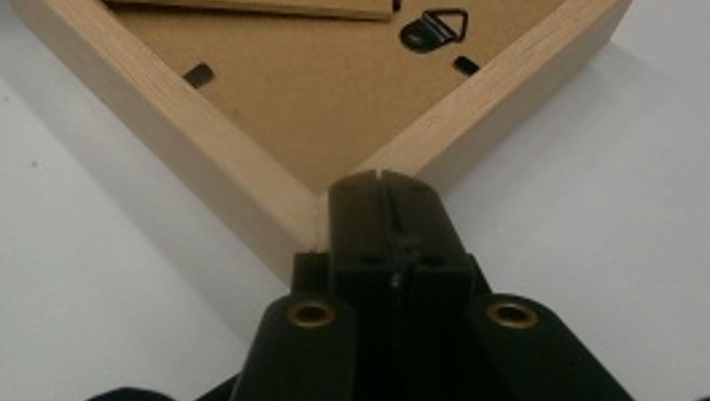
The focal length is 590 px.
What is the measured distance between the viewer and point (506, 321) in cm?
7.2

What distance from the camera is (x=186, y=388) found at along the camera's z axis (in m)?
0.12

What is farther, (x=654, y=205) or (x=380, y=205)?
(x=654, y=205)

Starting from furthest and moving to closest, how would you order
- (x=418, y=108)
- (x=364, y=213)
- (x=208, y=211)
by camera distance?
(x=208, y=211)
(x=418, y=108)
(x=364, y=213)

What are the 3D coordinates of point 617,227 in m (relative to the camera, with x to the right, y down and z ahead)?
(0.065, 0.007, 0.149)

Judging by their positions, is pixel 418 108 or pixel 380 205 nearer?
pixel 380 205

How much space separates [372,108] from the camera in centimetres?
11.1

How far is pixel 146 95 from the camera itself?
0.12m

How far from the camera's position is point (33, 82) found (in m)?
0.16

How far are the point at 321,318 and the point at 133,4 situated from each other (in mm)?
94

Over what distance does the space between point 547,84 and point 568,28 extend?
1.4 cm

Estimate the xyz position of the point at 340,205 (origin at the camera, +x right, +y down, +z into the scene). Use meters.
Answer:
(-0.002, 0.001, 0.088)

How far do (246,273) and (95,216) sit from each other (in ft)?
0.13

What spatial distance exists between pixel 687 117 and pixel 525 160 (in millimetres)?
54

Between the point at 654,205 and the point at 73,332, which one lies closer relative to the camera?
the point at 73,332

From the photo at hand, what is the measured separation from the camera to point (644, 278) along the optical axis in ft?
0.46

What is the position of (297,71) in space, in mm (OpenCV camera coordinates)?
(-12, -26, 118)

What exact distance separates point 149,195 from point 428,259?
0.09 m

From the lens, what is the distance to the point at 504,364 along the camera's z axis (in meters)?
0.07

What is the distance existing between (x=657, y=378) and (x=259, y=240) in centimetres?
9.0

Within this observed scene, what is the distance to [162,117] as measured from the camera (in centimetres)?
11.2

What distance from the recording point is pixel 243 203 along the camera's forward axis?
0.318ft

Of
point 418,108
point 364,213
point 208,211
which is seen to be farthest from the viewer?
point 208,211
